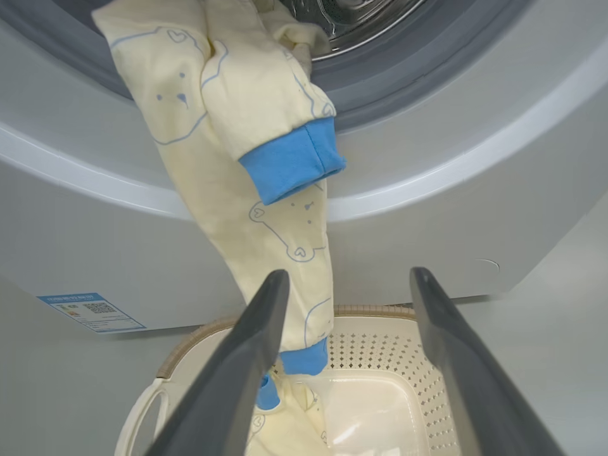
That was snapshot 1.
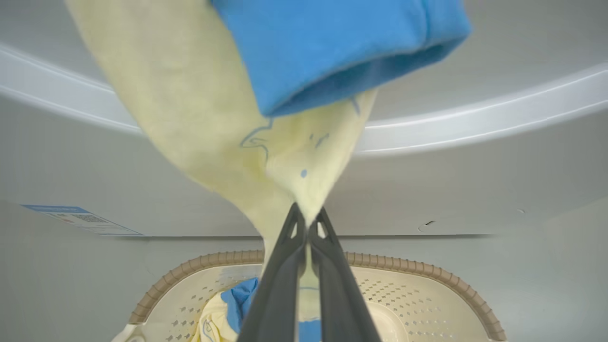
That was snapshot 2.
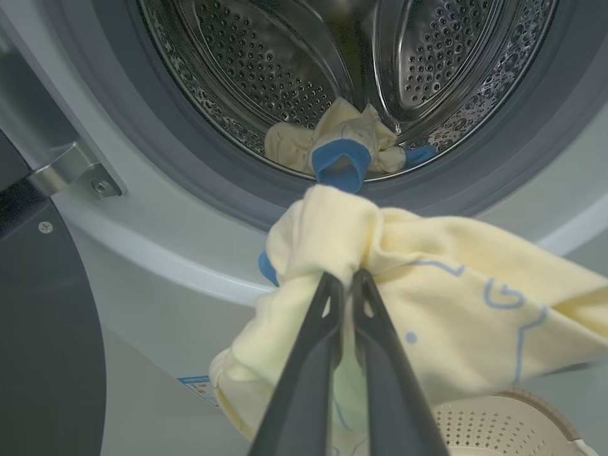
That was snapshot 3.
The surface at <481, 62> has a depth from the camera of 40 centimetres.
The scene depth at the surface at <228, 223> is 23 centimetres.
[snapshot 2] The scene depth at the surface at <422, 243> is 30 centimetres.
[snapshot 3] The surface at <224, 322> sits 27 centimetres from the camera.
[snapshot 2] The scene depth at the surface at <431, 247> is 29 centimetres.
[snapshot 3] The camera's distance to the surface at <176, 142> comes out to 19 centimetres.
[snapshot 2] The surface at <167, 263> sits 29 centimetres from the camera.
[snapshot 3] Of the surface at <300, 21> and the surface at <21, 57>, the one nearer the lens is the surface at <21, 57>.
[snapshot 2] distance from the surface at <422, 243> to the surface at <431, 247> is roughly 1 centimetre
